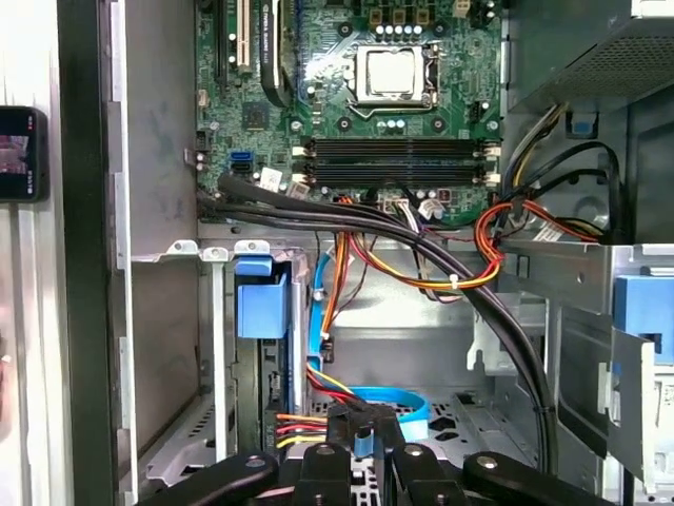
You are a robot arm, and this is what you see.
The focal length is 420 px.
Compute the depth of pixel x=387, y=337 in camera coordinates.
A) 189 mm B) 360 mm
B
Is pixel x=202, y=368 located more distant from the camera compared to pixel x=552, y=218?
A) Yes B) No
A
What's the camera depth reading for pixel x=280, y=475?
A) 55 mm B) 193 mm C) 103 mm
C
